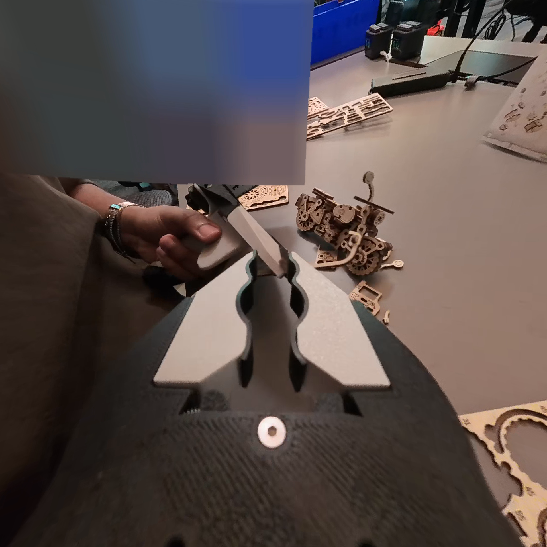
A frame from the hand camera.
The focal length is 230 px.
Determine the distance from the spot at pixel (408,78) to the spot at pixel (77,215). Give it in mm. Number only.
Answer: 587
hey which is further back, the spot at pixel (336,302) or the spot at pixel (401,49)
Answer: spot at pixel (401,49)
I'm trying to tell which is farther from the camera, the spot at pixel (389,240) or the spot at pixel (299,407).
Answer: spot at pixel (389,240)
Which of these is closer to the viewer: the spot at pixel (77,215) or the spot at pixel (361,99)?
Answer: spot at pixel (77,215)
